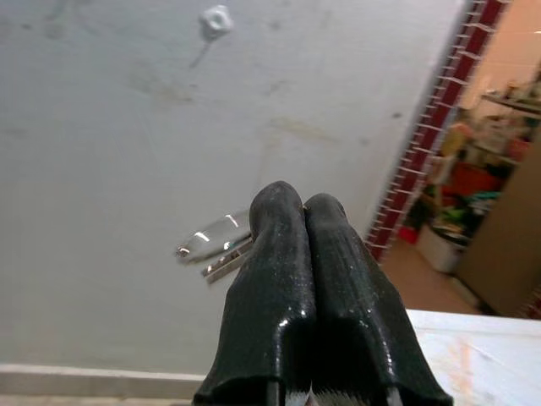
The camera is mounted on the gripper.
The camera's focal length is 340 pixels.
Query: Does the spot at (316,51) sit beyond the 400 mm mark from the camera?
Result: yes
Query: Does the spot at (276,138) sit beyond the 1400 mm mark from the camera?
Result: no
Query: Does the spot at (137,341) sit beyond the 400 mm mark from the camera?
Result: yes
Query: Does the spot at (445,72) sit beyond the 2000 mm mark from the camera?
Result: no
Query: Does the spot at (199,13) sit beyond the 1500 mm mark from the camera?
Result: no
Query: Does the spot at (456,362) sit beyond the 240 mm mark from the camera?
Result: yes
